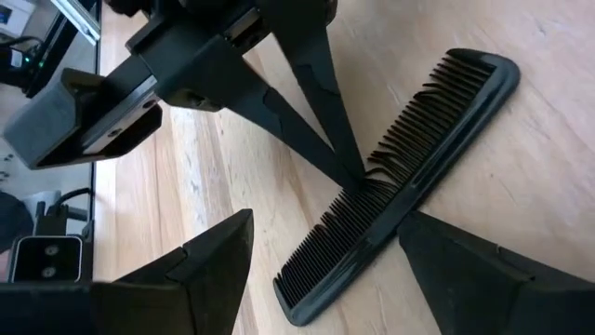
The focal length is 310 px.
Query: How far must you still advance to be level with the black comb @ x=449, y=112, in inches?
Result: 1.0
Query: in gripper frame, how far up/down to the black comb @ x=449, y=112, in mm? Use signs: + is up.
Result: 35
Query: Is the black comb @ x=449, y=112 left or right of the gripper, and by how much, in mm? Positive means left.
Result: -50
